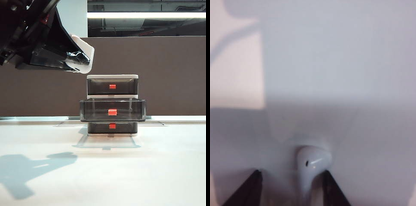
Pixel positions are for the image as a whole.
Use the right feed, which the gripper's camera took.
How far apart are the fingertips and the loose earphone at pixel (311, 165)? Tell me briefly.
Right now, the loose earphone at pixel (311, 165) is 0.5 in from the gripper tips.

